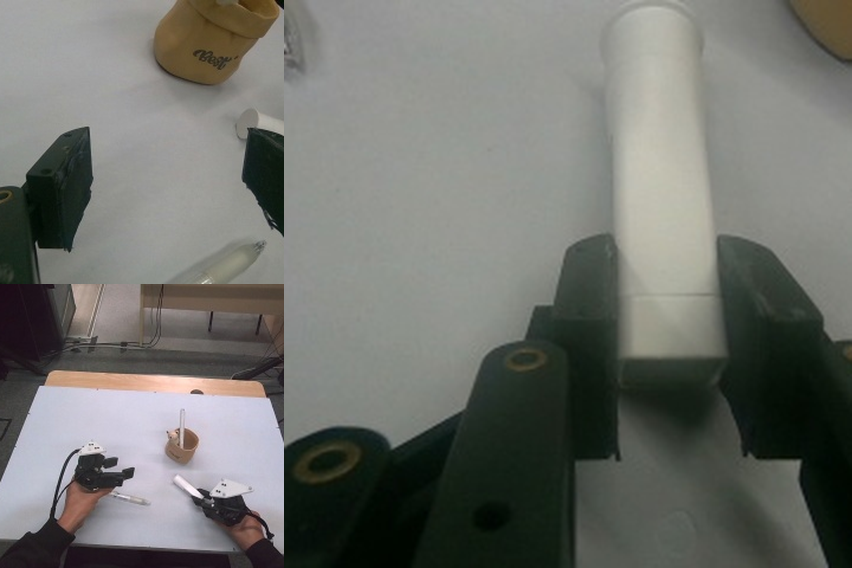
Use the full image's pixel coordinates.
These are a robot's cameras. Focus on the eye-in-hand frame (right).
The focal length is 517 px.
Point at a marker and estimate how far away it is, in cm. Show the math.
Pixel: (661, 166)
Opposite edges: (614, 196), (711, 193)
Apparent size = sqrt((711 - 614)**2 + (196 - 193)**2) = 97 px
Real size ~ 1.7 cm
Distance = focal length * real size / apparent size = 517 * 1.7 / 97 = 9.1 cm
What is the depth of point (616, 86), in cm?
10.4
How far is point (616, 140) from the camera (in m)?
0.097
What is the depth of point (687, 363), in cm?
8.0
